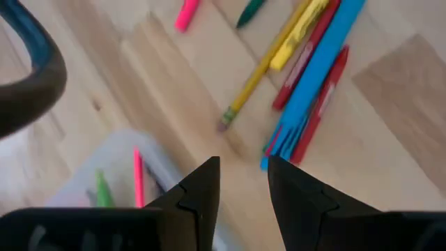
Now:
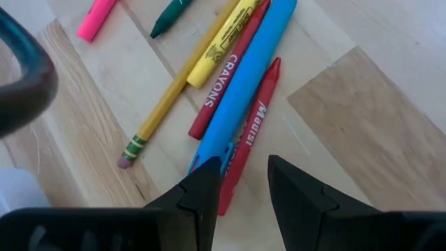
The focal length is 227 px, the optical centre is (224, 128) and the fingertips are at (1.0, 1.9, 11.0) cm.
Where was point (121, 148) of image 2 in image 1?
[218, 117]
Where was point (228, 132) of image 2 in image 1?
[305, 106]
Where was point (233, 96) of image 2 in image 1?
[309, 79]
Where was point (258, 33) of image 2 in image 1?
[331, 25]
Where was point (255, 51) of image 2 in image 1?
[327, 41]
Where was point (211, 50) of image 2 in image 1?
[290, 40]
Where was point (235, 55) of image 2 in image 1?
[311, 43]
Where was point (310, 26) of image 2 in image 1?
[377, 15]
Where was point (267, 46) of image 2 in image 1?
[337, 37]
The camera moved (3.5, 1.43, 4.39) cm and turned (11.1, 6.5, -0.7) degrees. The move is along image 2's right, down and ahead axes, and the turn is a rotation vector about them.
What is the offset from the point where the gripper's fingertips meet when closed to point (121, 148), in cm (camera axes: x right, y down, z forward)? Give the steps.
In image 1: (218, 117)
Lens distortion: small
With the camera's turn undone = (218, 117) rotated by (-11.1, -6.5, 0.7) degrees = (192, 161)
Parallax in x = 192 − 121 = 71 px
Pixels from centre = 192 − 224 = -32 px
Depth = (focal length × move right − pixels from centre × move ahead) ÷ parallax = (227 × 3.5 − (-32) × 4.39) ÷ 71 = (794.5 − (-140.48)) ÷ 71 = 934.98 ÷ 71 = 13.2 cm
Right of the camera = (x − centre x) × depth ÷ focal length = (121 − 224) × 13.2 ÷ 227 = -6.0 cm
Down from the camera = (y − centre y) × depth ÷ focal length = (148 − 128) × 13.2 ÷ 227 = 1.2 cm
Offset = (right, down, depth) − fingertips = (-6.0, 1.2, 13.2) − (1.0, 1.9, 11.0) = (-7.0, -0.7, 2.2) cm
Would the fingertips close on that exact spot? no
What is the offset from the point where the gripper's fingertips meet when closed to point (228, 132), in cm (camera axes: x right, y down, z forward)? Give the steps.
In image 1: (305, 106)
Lens distortion: small
With the camera's turn undone = (305, 106) rotated by (-11.1, -6.5, 0.7) degrees = (277, 151)
Parallax in x = 277 − 228 = 49 px
Pixels from centre = 277 − 224 = 53 px
Depth = (focal length × move right − pixels from centre × move ahead) ÷ parallax = (227 × 3.5 − 53 × 4.39) ÷ 49 = (794.5 − 232.67) ÷ 49 = 561.83 ÷ 49 = 11.5 cm
Right of the camera = (x − centre x) × depth ÷ focal length = (228 − 224) × 11.5 ÷ 227 = 0.2 cm
Down from the camera = (y − centre y) × depth ÷ focal length = (132 − 128) × 11.5 ÷ 227 = 0.2 cm
Offset = (right, down, depth) − fingertips = (0.2, 0.2, 11.5) − (1.0, 1.9, 11.0) = (-0.8, -1.7, 0.5) cm
Would the fingertips close on that exact spot? maybe
